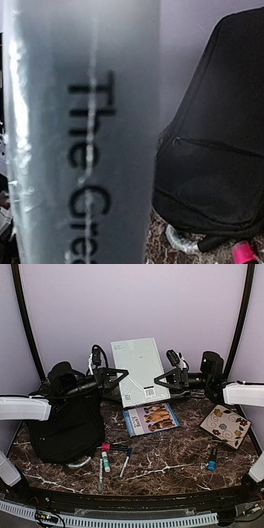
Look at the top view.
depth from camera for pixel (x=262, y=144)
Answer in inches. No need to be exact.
Roughly 16in from the viewpoint.
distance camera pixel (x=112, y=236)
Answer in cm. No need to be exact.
That's 6cm.
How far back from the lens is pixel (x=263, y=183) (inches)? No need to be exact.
Maybe 14in.
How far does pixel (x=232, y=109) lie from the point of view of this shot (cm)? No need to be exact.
48cm from the camera.
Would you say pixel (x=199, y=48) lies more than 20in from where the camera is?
Yes
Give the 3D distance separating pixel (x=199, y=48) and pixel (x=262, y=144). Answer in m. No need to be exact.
The distance is about 0.41m.
